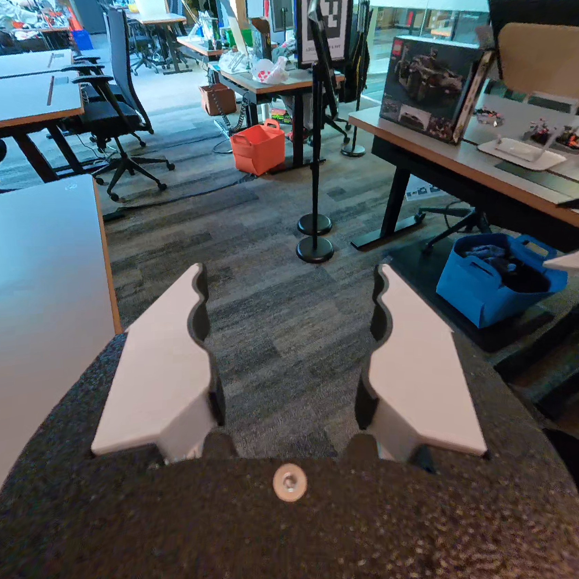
Which one's further back, point (1, 350) or point (333, 422)?
Answer: Point (333, 422)
How much larger is the depth of point (226, 165) than that of point (193, 317)? A rough figure will do.
Answer: 262 centimeters
Looking at this photo, what's the depth of point (296, 393)? A rough figure will do.
Answer: 119 centimeters
